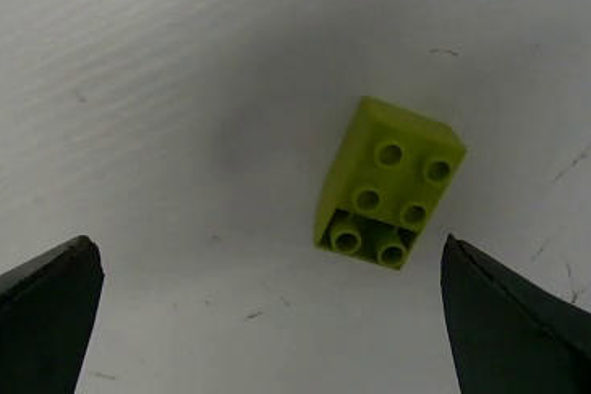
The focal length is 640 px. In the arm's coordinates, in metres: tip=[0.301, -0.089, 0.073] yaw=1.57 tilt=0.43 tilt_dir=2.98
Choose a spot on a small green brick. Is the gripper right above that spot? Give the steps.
Small green brick: pixel (399, 158)
Going straight down, the gripper lands at: (263, 144)
Error right in the image ≈ 0.040 m
Error up in the image ≈ 0.004 m
Image right, in the arm's axes = (cos(yaw), sin(yaw)) = (cos(1.57), sin(1.57)) = (0.001, 1.000)
Image up, in the arm's axes = (-sin(yaw), cos(yaw)) = (-1.000, 0.001)
Move = error right * image right + error up * image up = 0.040 * (0.001, 1.000) + 0.004 * (-1.000, 0.001) = (-0.004, 0.040) m
Target = tip + move = (0.301, -0.089) + (-0.004, 0.040) = (0.297, -0.049) m
Length of the move = sqrt((-0.004)^2 + 0.040^2) = 0.040 m
Lined up (within 0.02 m)? 0.040 >= 0.02, so no
